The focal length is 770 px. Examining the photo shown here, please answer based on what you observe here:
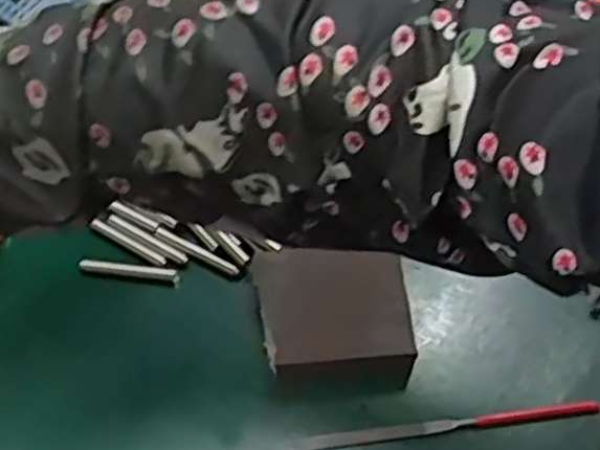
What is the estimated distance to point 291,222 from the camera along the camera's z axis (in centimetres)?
27.9

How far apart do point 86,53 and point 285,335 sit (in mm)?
214

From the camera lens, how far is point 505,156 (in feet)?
0.733

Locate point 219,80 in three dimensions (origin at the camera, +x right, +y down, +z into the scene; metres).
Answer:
(-0.025, -0.045, 0.238)

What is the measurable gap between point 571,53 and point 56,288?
0.332 m

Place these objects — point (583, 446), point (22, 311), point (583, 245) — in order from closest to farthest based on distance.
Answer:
point (583, 245) < point (583, 446) < point (22, 311)

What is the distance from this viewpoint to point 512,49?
22.4 cm

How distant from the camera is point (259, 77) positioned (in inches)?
9.23

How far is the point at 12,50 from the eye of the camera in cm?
24.3

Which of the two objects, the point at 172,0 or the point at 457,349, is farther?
the point at 457,349

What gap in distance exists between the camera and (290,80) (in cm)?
23.4

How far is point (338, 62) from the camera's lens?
0.769 feet

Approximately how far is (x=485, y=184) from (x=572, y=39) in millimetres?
49

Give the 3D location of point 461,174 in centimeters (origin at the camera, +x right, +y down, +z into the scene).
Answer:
(4.7, -1.5, 23.0)

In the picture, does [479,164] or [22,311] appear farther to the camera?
[22,311]

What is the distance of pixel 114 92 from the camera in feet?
0.783

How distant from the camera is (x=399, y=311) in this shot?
420 mm

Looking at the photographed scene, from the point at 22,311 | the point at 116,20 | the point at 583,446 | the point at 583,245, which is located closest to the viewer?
the point at 583,245

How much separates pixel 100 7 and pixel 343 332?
0.225 m

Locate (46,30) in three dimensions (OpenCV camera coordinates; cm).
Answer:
(-8.3, -6.3, 24.7)

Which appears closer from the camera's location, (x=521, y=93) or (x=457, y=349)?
(x=521, y=93)

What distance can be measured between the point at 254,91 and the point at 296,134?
1.9 cm

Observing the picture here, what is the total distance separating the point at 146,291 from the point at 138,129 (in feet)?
0.751
